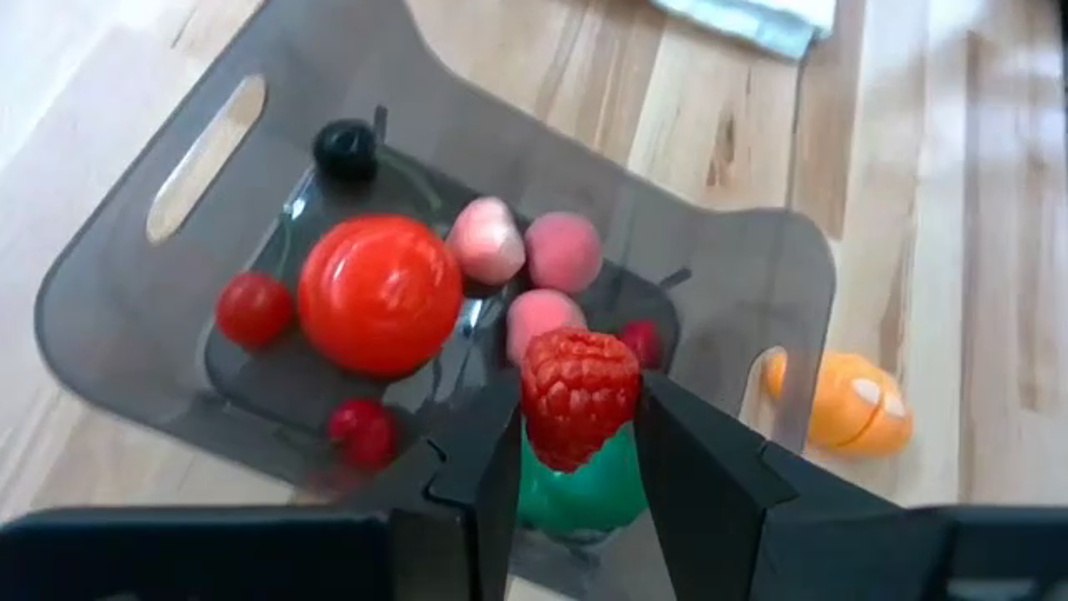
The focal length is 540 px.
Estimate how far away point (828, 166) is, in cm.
31.2
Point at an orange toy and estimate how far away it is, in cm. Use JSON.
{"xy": [861, 414], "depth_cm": 23.7}
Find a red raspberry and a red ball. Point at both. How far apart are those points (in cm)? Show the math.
Red raspberry: at (579, 366), depth ≈ 10.0 cm
Red ball: at (379, 294), depth ≈ 17.4 cm
Offset in the image plane ≈ 6.0 cm
Depth offset = 17.4 − 10.0 = 7.4 cm
Distance = √(offset in the image plane² + depth offset²) = √(6.0² + 7.4²) = 9.5 cm
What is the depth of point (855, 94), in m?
0.335
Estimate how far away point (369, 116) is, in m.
0.214
